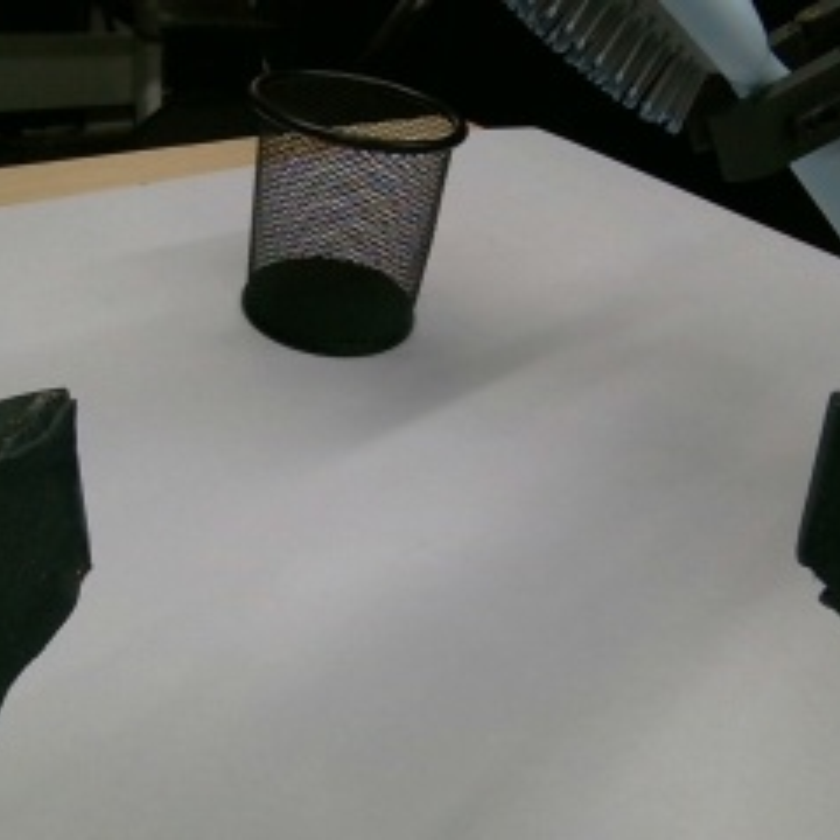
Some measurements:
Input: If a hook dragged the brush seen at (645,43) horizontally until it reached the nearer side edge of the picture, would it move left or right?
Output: right
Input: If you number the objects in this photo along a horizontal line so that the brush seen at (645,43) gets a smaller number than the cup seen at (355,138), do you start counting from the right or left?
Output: right
